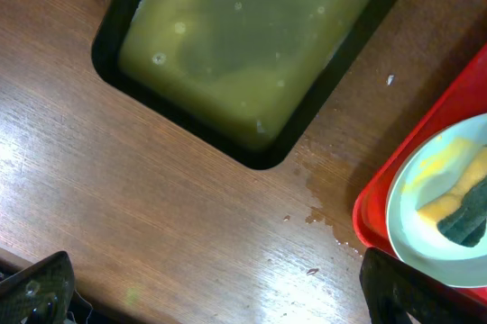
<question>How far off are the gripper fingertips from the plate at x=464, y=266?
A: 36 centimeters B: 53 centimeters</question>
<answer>A</answer>
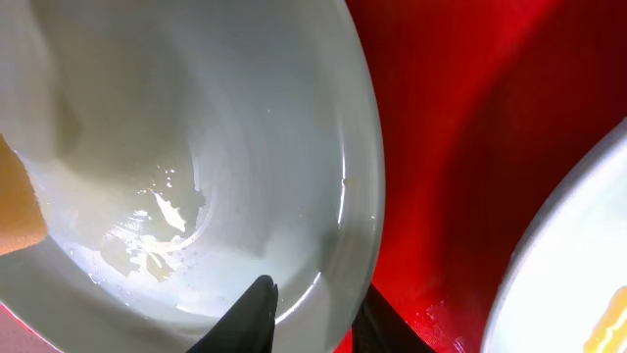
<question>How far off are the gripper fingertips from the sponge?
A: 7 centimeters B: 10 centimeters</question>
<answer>B</answer>
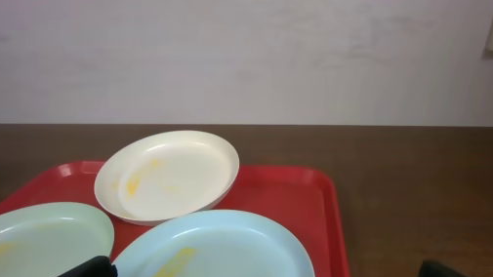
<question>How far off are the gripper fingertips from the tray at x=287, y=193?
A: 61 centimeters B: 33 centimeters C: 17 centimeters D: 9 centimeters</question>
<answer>B</answer>
